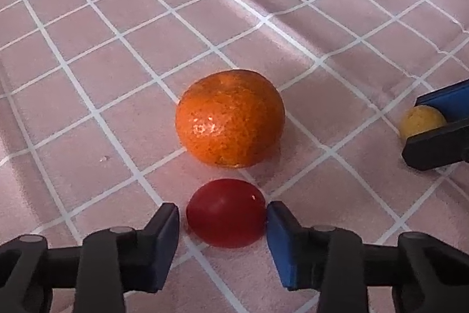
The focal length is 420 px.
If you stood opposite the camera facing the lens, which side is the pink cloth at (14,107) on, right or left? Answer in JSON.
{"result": "right"}

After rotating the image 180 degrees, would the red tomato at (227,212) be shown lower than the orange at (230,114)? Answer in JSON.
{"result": "no"}

